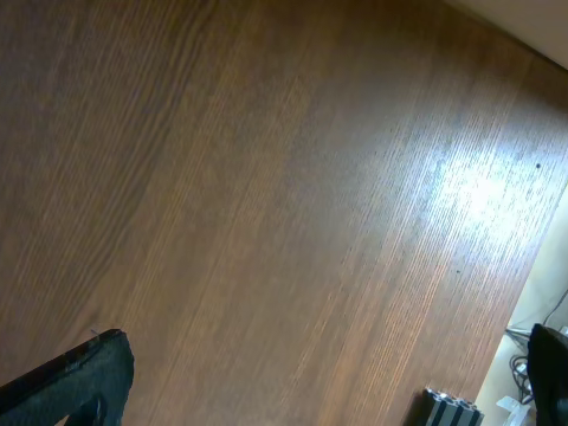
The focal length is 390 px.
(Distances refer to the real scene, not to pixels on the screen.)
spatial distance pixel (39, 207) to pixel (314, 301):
25 centimeters
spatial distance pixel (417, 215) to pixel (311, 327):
15 centimeters
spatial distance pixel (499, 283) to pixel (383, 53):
26 centimeters
